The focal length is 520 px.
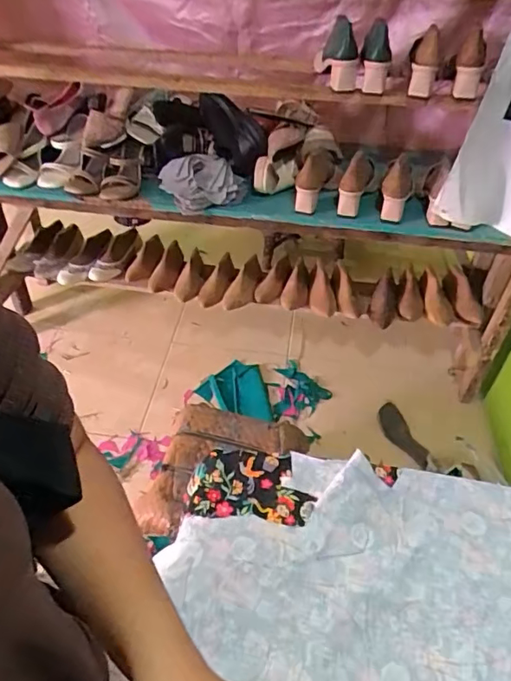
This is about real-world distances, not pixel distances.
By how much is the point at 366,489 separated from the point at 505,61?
2.589 feet

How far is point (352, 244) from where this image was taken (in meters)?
2.018

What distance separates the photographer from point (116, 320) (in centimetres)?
178.8

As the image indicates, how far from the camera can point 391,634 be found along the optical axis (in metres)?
0.502

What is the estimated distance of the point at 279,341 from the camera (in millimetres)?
1724

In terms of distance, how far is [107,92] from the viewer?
1.289 meters

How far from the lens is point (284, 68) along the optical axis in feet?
4.123

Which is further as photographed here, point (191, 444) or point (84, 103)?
point (84, 103)

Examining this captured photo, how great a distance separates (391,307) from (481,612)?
1.098 m

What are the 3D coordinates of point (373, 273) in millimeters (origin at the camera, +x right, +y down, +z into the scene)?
(473, -268, 2076)

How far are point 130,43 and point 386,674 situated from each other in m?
1.505

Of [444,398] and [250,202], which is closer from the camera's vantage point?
[250,202]

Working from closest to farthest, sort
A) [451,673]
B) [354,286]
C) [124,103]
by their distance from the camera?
[451,673]
[124,103]
[354,286]

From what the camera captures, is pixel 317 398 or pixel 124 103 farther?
pixel 317 398

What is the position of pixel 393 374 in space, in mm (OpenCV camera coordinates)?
(454, 112, 1704)

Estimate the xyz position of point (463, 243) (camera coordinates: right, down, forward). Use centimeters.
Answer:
(47.6, -22.0, 118.5)

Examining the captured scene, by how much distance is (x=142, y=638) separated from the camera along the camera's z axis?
0.267 m

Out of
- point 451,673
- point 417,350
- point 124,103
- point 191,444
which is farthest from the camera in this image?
point 417,350

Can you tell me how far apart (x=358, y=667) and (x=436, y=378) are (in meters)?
1.288

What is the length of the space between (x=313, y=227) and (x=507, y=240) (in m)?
0.434

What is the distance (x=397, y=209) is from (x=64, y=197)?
78.6 centimetres

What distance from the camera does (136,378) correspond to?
1.677 m

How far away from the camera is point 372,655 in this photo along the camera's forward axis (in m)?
0.488
